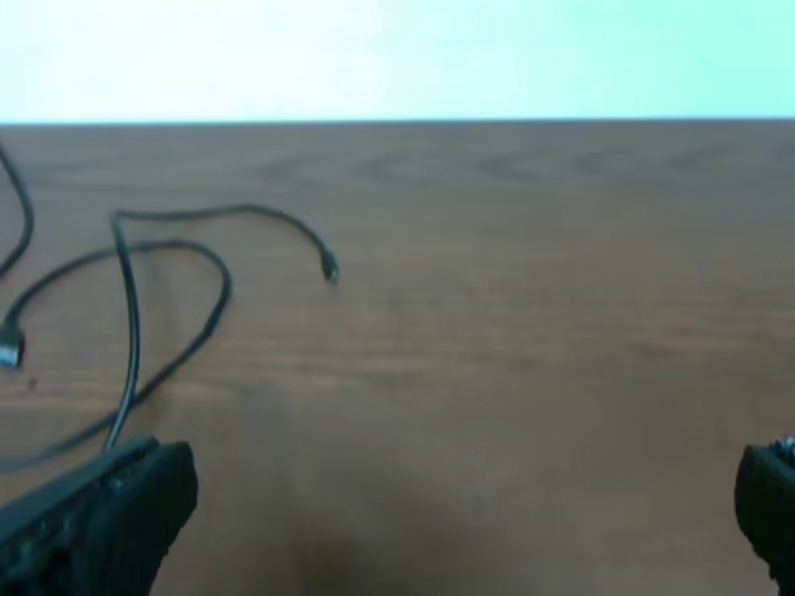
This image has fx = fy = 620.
Query: Is the tool tip left of the plug @ (4,335)? Write 1 for yes and 0 for no.
Result: 0
Query: Ignoring left-right and up-down, how far ahead of the fingers along the gripper's axis is the plug @ (4,335)?
Result: about 9.0 inches
